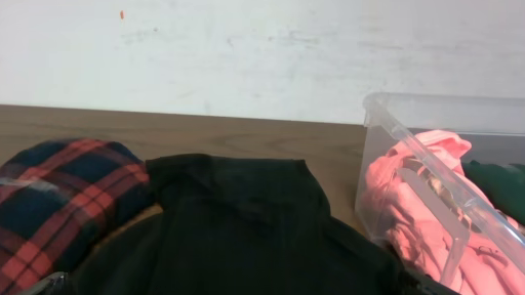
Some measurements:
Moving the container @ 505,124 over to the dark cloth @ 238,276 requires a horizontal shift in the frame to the left.
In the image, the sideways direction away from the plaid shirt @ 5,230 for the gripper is right.
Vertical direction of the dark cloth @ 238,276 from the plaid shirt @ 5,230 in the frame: down
